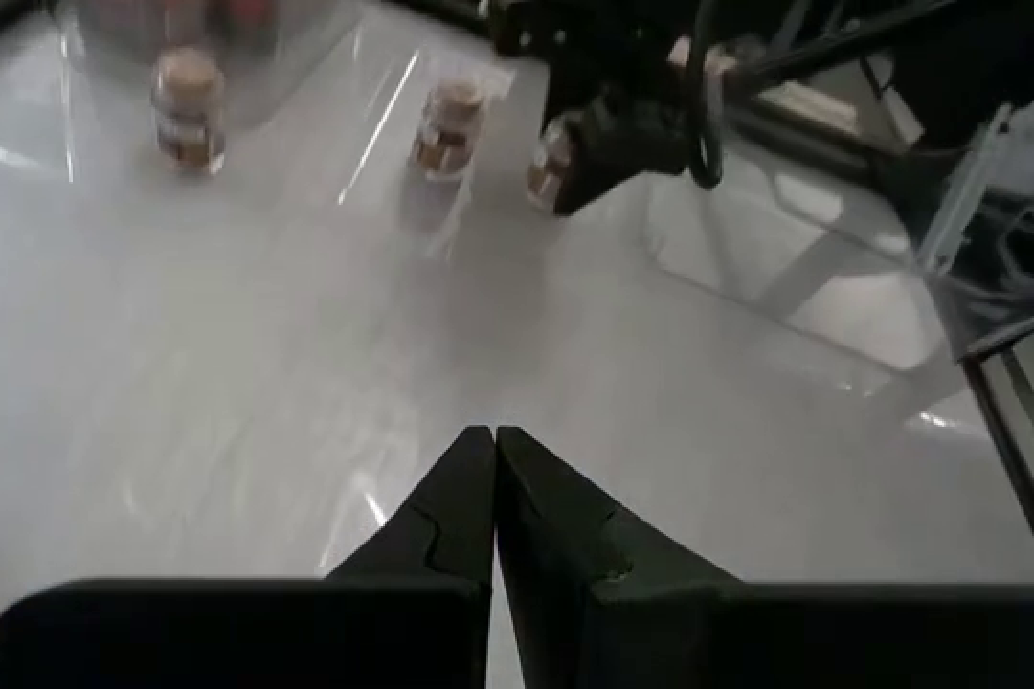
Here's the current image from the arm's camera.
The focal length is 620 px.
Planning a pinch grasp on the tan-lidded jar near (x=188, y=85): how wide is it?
about 3.6 centimeters
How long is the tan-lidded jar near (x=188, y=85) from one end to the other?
about 6.5 centimeters
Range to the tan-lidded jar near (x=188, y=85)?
about 33.5 centimeters
